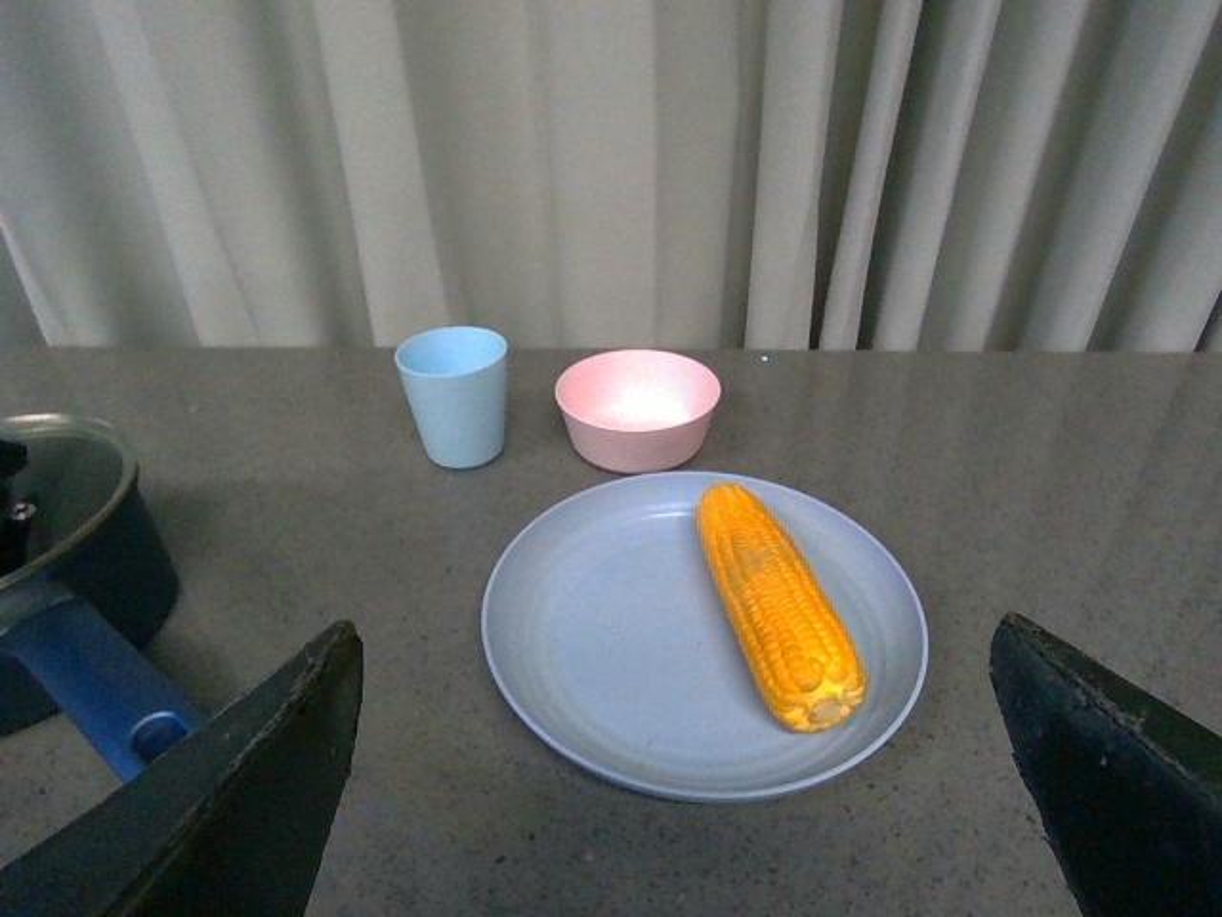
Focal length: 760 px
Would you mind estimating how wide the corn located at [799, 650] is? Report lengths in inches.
1.8 in
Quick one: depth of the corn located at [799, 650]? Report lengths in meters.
0.339 m
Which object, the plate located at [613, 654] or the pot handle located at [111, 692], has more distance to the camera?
The plate
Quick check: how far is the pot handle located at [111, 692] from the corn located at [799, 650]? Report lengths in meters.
0.275 m
